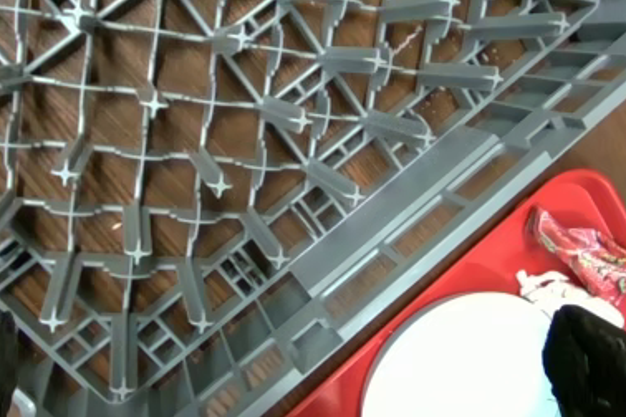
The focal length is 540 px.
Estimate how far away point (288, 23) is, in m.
0.349
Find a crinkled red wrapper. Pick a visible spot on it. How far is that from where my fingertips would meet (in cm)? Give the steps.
Where the fingertips would meet: at (275, 336), depth ≈ 9.5 cm
Crinkled red wrapper: at (608, 268), depth ≈ 45.3 cm
Forward = object depth - fingertip depth = 45.3 - 9.5 = 35.8 cm
Right of the fingertips ≈ 27.9 cm
Down from the fingertips ≈ 7.0 cm
Distance = sqrt(forward^2 + right^2 + down^2) = sqrt(35.8^2 + 27.9^2 + 7.0^2) = 45.9 cm
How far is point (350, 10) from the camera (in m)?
0.360
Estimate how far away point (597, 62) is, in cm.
34.9
